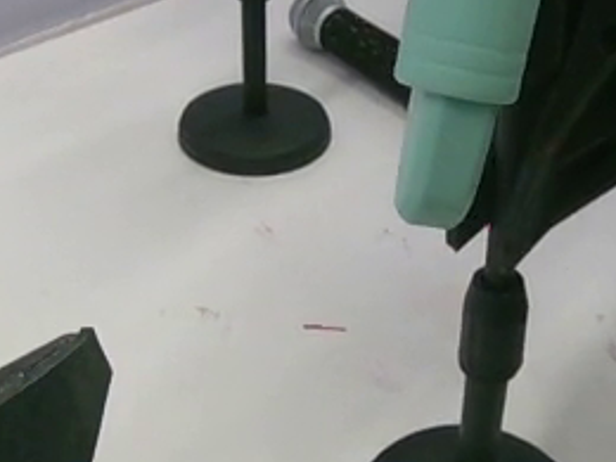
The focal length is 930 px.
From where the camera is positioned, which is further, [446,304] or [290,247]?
[290,247]

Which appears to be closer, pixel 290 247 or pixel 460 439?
pixel 460 439

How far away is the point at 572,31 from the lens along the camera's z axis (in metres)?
0.279

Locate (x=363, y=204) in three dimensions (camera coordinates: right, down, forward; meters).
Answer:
(0.038, -0.017, 0.624)

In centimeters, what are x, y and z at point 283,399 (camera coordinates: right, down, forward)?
(-1.2, 8.8, 48.6)

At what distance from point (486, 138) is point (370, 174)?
413mm

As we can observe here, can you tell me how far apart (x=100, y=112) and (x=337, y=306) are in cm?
27.5

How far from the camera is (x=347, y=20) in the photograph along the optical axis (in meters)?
0.759

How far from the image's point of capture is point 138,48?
2.618 ft

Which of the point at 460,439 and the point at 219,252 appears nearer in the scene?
the point at 460,439

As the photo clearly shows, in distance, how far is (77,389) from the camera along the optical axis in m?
0.144

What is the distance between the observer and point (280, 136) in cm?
66.5

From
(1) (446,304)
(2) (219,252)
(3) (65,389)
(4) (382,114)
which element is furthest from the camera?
(4) (382,114)

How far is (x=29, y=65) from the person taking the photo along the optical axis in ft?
2.525

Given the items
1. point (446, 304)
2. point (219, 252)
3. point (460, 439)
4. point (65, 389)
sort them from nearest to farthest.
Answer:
point (65, 389) < point (460, 439) < point (446, 304) < point (219, 252)

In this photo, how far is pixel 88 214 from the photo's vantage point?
2.008 feet

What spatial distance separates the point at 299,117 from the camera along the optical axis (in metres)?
0.687

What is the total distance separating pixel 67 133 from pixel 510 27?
512 millimetres

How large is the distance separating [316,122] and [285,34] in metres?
0.172

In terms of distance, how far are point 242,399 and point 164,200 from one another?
0.186 m

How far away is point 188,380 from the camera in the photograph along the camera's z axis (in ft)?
1.631

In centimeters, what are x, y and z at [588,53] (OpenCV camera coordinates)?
(8.7, -5.5, 27.9)

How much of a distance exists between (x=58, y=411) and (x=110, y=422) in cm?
35.0
